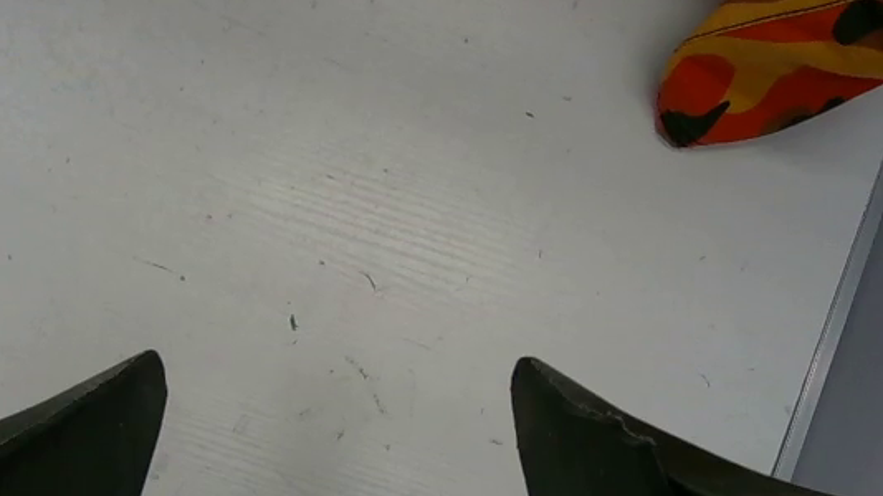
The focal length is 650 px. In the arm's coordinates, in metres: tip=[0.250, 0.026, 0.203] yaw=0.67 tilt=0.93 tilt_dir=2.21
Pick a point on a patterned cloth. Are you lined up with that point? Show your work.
Patterned cloth: pixel (799, 42)
Where the gripper would land if lowered straight down: (337, 346)
Offset right in the picture ≈ 0.197 m
Offset up in the picture ≈ 0.133 m
Picture right, in the arm's axes = (cos(yaw), sin(yaw)) = (cos(0.67), sin(0.67)) = (0.784, 0.621)
Picture up, in the arm's axes = (-sin(yaw), cos(yaw)) = (-0.621, 0.784)
Move = offset right * picture right + offset up * picture up = 0.197 * (0.784, 0.621) + 0.133 * (-0.621, 0.784) = (0.072, 0.227) m
New position = tip + move = (0.250, 0.026) + (0.072, 0.227) = (0.322, 0.253) m
Distance to move = sqrt(0.072^2 + 0.227^2) = 0.238 m
Lined up (within 0.02 m)? 0.238 >= 0.02, so no
